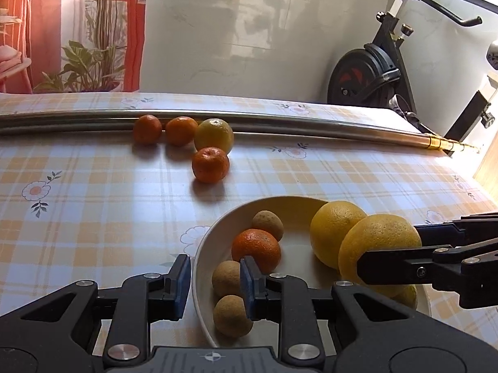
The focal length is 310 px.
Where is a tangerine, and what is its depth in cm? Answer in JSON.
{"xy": [254, 242], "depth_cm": 21.9}
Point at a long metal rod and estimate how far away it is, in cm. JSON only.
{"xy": [113, 119], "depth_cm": 36.8}
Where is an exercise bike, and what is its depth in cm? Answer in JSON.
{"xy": [370, 76], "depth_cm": 117.4}
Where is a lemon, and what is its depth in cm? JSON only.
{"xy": [333, 220], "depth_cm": 22.4}
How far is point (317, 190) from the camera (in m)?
0.34
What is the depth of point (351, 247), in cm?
16.9
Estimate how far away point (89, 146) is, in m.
0.35
